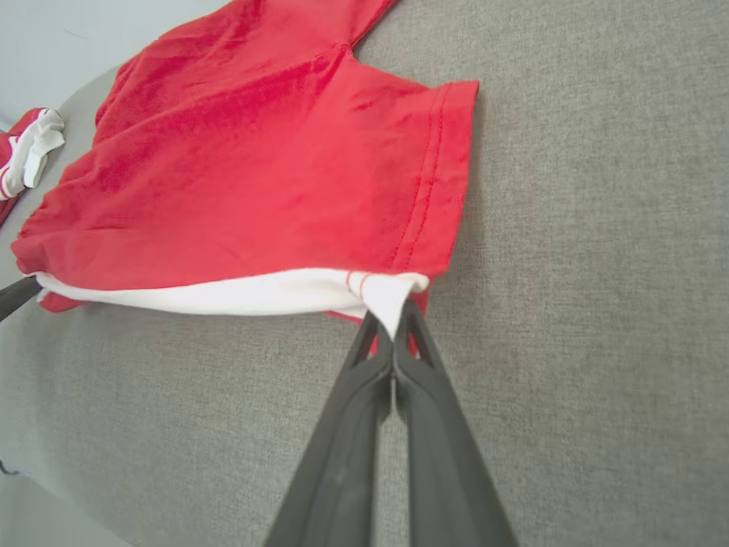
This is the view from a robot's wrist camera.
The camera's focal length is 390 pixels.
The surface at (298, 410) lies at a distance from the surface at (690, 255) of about 16cm.
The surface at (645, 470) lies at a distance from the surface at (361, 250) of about 12cm.
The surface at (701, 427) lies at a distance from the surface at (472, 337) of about 7cm.
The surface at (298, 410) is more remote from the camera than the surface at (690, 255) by 6cm.
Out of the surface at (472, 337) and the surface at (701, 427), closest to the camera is the surface at (701, 427).
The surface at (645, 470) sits 10cm from the camera.
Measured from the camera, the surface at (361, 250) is 16cm away.
